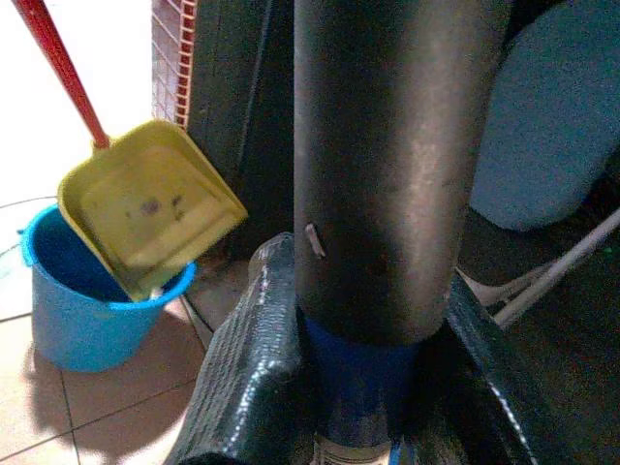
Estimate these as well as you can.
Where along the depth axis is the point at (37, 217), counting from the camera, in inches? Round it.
Roughly 28 in.
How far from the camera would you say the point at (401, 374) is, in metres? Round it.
Roughly 0.06 m.
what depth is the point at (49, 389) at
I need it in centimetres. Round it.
Estimated at 79 cm.
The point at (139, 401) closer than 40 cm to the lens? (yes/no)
No.
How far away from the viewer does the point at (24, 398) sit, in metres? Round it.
Roughly 0.77 m from the viewpoint.
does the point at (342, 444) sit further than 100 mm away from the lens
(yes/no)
No.
